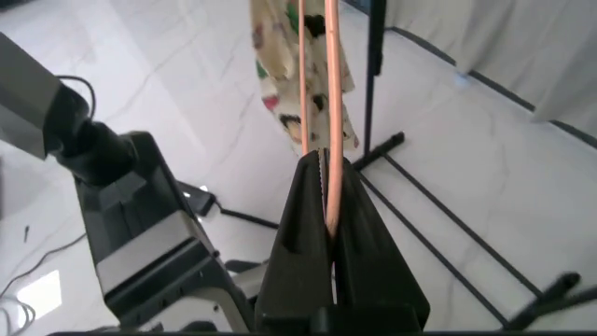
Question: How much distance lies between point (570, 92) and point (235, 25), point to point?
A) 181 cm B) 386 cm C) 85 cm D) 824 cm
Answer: A

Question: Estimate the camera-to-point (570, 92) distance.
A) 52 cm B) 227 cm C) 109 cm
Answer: C

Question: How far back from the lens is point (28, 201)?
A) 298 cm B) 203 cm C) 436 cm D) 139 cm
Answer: D

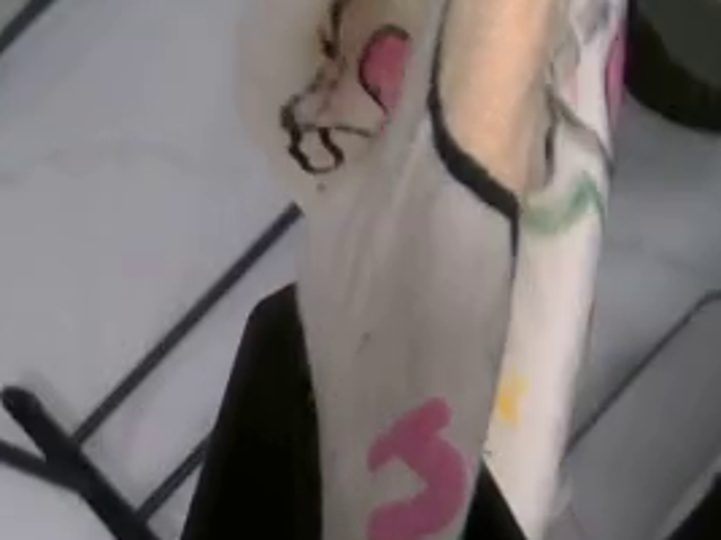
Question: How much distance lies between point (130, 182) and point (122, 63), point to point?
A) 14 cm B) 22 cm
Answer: B

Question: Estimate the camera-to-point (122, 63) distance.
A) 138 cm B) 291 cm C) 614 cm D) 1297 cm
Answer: A

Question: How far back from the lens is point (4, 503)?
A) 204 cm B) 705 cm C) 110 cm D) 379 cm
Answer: C

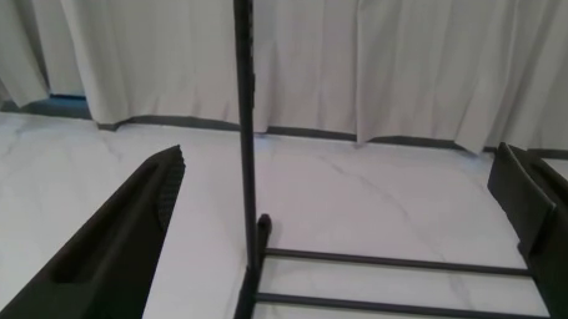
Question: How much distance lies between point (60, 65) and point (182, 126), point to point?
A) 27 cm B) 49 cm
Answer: B

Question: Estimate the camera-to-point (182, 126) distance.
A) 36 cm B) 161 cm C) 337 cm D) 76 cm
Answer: B

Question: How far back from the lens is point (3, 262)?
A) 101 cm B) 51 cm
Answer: A

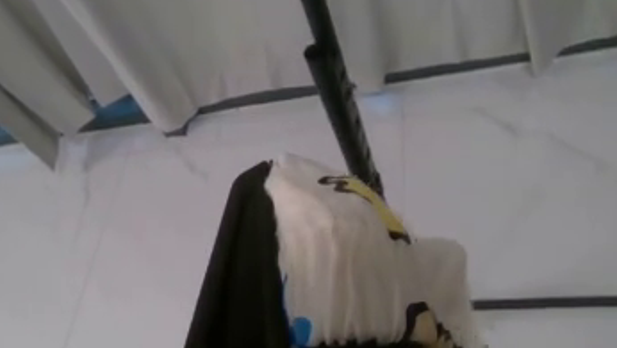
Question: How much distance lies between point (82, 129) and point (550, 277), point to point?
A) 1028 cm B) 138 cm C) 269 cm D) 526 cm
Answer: B

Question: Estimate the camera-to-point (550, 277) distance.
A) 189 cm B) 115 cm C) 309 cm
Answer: B

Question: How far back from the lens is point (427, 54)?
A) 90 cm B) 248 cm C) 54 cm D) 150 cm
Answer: D

